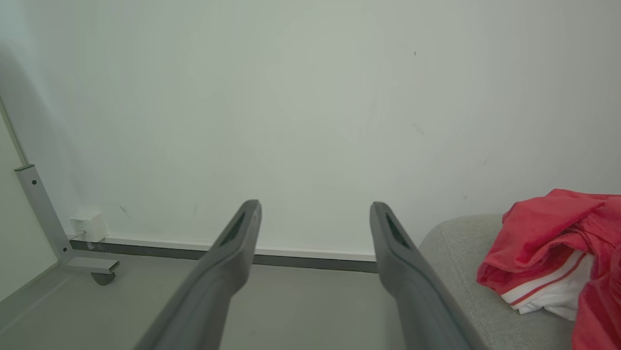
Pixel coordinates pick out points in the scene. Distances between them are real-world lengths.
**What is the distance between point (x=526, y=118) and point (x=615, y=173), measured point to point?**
9.9 inches

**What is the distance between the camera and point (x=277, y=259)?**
33.3 inches

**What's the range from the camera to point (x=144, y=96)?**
29.1 inches

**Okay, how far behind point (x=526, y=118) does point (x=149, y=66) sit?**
5.1 inches

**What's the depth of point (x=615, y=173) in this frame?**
22.6 inches

